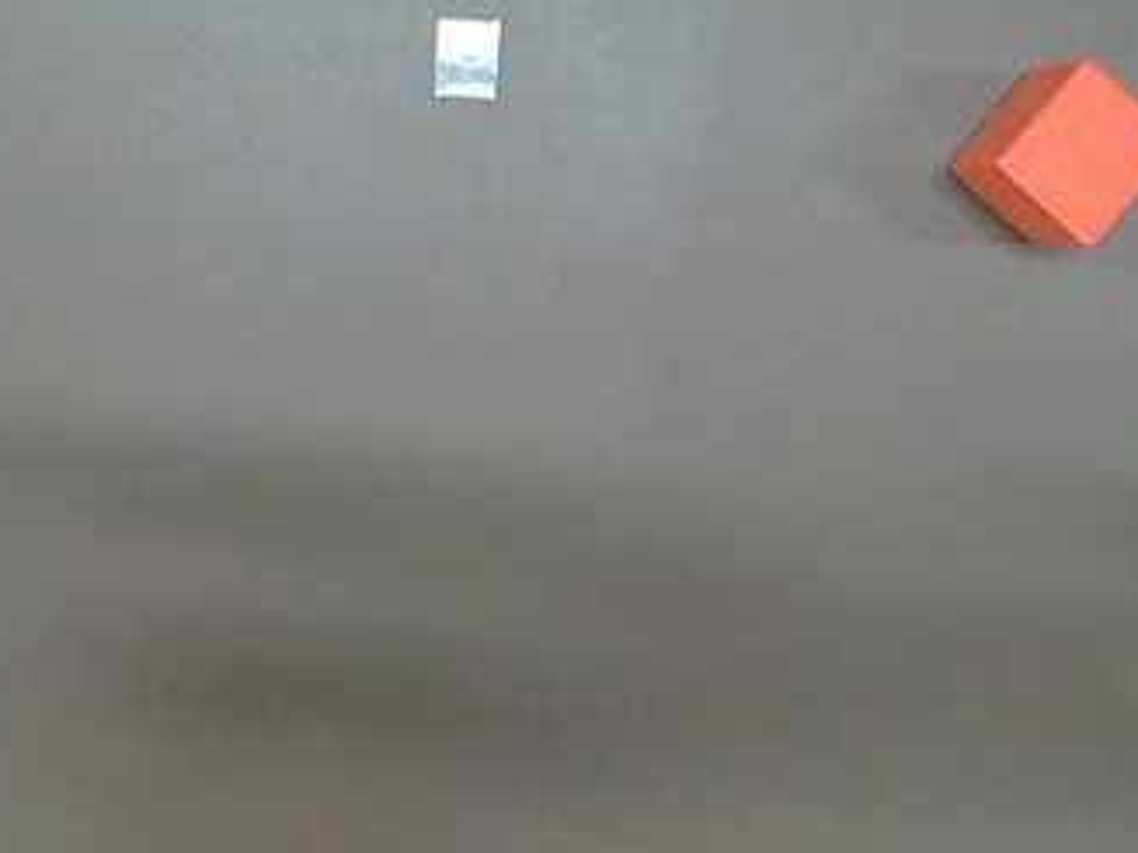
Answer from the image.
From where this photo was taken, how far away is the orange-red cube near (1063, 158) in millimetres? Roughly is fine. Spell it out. Four hundred eighty-seven millimetres
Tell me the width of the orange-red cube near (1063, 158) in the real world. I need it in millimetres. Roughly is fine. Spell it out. Sixty-two millimetres
